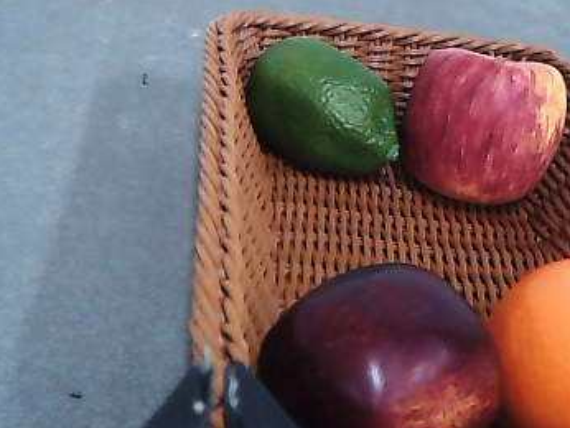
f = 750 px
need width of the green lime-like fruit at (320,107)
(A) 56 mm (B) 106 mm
A
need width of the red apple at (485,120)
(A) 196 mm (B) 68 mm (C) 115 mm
B
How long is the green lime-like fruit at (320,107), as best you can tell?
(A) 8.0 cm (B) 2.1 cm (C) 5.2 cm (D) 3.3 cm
A
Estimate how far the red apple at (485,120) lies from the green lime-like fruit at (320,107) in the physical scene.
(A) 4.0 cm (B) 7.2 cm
B
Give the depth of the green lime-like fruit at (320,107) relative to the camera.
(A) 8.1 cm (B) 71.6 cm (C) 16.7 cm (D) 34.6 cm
D
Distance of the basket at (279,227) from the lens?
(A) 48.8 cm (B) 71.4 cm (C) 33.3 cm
C
